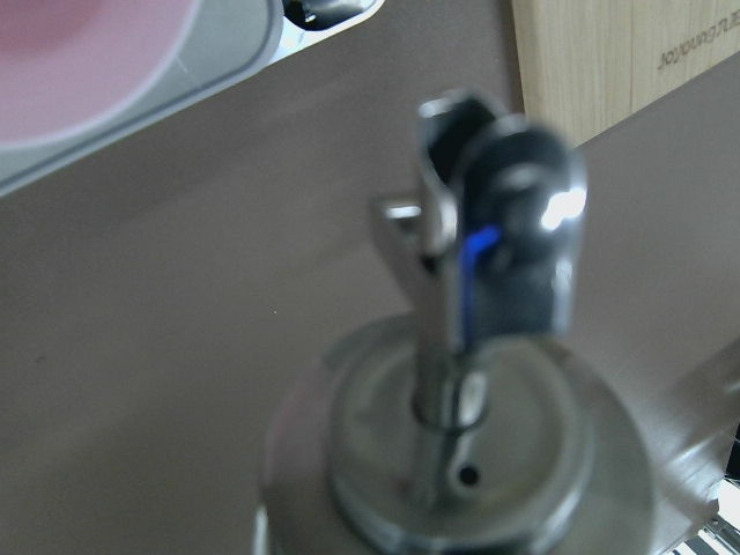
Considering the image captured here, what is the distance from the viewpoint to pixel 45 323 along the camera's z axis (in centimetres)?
23.4

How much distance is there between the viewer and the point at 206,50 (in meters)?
0.18

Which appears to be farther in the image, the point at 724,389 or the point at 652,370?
the point at 724,389

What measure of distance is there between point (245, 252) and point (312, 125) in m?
0.07

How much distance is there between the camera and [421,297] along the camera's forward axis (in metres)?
0.12

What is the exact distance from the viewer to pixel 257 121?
9.22 inches

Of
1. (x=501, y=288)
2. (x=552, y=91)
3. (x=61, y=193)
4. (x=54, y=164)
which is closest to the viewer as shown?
(x=501, y=288)

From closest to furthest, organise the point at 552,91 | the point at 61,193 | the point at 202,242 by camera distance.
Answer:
the point at 61,193 < the point at 202,242 < the point at 552,91

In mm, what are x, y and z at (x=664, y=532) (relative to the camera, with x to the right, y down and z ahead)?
(498, 437, 906)

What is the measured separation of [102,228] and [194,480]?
175 mm

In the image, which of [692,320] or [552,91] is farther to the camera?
[692,320]

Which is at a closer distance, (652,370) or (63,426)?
(63,426)

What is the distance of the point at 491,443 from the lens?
135 millimetres

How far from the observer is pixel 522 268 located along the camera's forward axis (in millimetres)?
105

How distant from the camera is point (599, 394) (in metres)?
0.17

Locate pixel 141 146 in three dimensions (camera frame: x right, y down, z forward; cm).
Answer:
(-9.3, -5.3, 21.7)

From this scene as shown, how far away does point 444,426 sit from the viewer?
0.14 m

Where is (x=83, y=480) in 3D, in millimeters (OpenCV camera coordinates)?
(-154, 109, 285)

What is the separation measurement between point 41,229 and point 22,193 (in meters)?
0.02

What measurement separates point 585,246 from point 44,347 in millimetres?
346

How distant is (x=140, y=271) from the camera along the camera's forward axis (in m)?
0.24

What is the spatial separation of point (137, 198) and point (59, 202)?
0.03m

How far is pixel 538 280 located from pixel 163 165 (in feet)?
0.57
